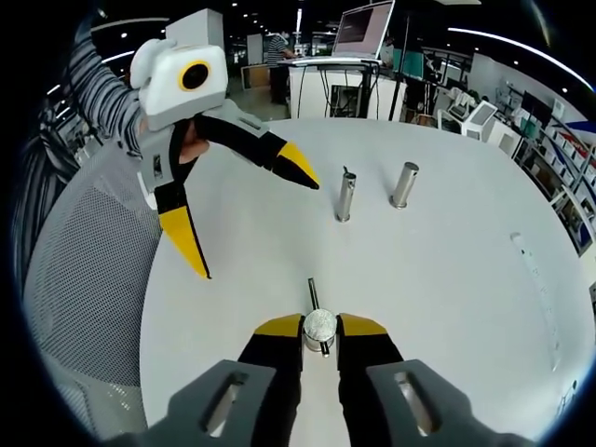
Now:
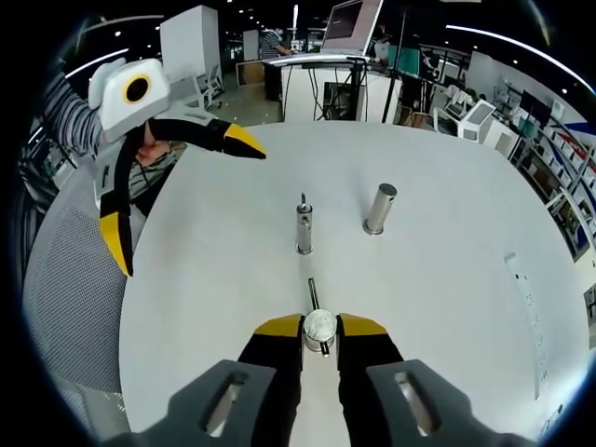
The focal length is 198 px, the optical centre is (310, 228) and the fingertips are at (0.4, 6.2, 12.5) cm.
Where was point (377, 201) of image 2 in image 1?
[402, 178]
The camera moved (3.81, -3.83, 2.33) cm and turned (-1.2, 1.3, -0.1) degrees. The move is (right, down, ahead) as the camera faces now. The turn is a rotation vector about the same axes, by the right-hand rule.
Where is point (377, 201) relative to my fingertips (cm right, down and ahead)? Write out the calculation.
Same point in image 1: (402, 178)
Lens distortion: too large to triangulate
Depth ≈ 19.7 cm
Right of the camera ≈ 7.1 cm
Down from the camera ≈ -2.8 cm
Offset = (right, down, depth) − fingertips = (7.1, -2.8, 19.7) − (0.4, 6.2, 12.5) = (6.7, -9.0, 7.2) cm
Between the fingers? no
